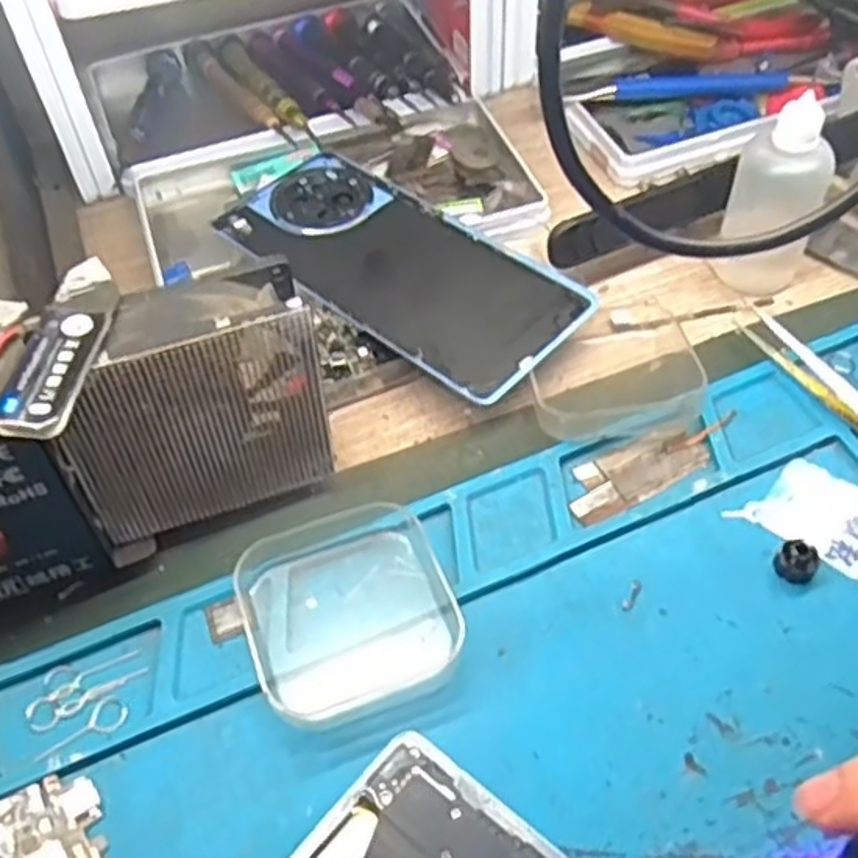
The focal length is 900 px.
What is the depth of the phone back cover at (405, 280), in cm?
37.5
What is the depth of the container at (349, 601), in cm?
28.5
